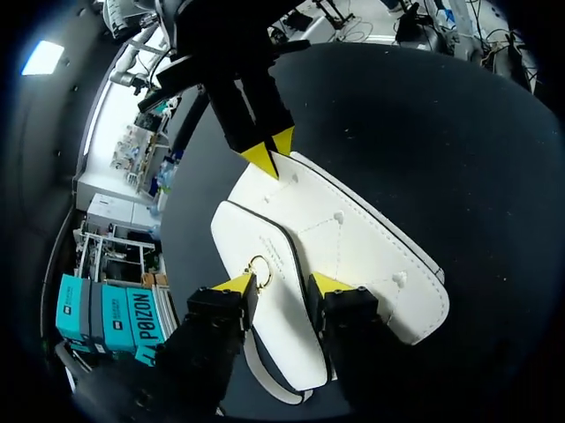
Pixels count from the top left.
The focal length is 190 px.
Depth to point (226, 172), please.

32.3 centimeters

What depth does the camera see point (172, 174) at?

324.6 centimeters

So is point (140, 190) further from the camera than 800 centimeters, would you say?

No

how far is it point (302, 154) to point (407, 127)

12.0 centimeters

